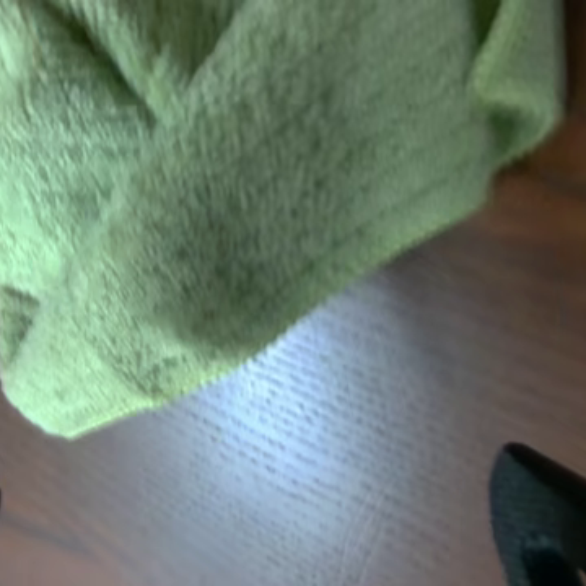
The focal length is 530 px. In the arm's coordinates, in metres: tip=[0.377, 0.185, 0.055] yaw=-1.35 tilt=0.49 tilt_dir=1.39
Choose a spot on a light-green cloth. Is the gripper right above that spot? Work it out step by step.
Light-green cloth: at (214, 148)
Spot straight below the gripper: (337, 361)
Error right in the image ≈ -0.012 m
Error up in the image ≈ 0.058 m
Image right, in the arm's axes = (cos(yaw), sin(yaw)) = (cos(-1.35), sin(-1.35)) = (0.219, -0.976)
Image up, in the arm's axes = (-sin(yaw), cos(yaw)) = (0.976, 0.219)
Move = error right × image right + error up × image up = -0.012 × (0.219, -0.976) + 0.058 × (0.976, 0.219) = (0.054, 0.024) m
Goal = tip + move = (0.377, 0.185) + (0.054, 0.024) = (0.431, 0.209) m
Distance to move = √(0.054² + 0.024²) = 0.059 m
Lined up (within 0.02 m)? 0.059 ≥ 0.02, so no
